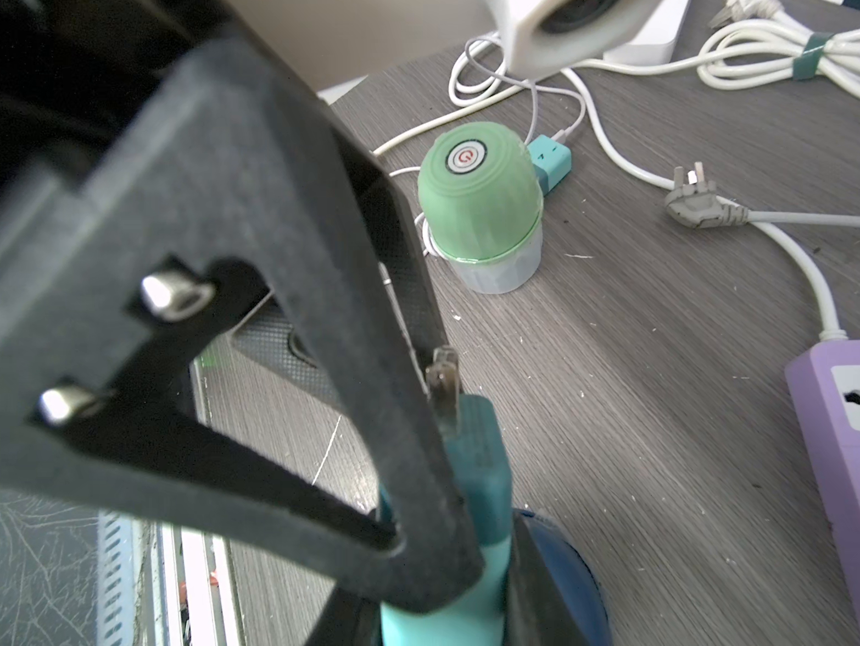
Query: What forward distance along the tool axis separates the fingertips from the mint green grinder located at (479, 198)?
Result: 0.176m.
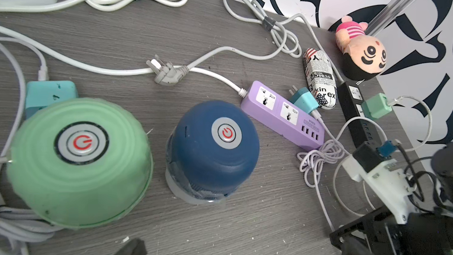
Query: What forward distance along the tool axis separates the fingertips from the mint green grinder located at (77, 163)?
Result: 0.043m.
